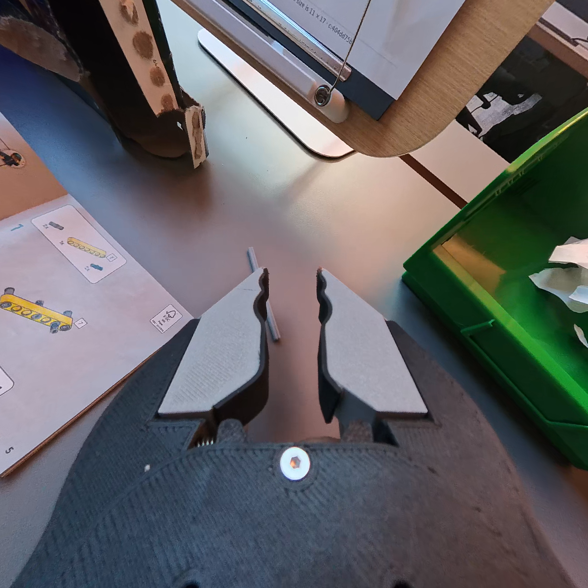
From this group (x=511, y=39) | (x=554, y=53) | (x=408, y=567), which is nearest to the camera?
(x=408, y=567)

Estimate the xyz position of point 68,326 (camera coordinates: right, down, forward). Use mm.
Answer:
(-122, 18, 134)

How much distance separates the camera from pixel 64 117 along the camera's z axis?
0.624ft

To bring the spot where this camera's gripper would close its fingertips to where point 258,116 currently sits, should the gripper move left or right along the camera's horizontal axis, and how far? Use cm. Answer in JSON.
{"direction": "left", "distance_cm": 3.6}

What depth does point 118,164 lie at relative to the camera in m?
0.19

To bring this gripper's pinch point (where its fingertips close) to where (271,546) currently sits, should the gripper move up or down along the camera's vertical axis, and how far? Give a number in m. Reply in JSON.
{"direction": "down", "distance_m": 0.055}

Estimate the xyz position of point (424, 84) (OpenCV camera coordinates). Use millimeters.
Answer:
(83, -134, 158)

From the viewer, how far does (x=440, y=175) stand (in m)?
0.30

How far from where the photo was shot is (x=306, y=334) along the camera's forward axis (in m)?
0.17

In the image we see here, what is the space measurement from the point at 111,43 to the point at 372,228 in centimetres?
21.1

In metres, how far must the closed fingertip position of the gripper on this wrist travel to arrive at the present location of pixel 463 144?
0.37

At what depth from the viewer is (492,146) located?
161.1cm

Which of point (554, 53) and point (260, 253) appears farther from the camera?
point (554, 53)

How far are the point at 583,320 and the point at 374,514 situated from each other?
0.34 meters

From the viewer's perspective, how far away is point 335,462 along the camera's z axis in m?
0.05

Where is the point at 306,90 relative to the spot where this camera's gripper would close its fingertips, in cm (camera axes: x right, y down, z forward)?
(0.9, -12.4, 1.5)

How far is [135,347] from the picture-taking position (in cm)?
13.8

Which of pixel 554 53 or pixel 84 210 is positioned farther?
pixel 554 53

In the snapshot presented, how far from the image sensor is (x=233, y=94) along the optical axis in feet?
0.85

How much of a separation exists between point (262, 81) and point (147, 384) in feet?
1.09

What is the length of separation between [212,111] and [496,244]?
32.4cm

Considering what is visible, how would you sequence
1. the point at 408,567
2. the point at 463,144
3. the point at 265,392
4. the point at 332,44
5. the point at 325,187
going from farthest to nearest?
the point at 463,144
the point at 325,187
the point at 332,44
the point at 265,392
the point at 408,567

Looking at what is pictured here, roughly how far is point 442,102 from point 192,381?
213 mm

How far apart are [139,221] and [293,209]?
4.64 inches

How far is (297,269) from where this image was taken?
0.19m

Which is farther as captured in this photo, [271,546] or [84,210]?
[84,210]

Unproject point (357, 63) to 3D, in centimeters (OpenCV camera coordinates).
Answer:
(4.2, -15.5, 16.6)
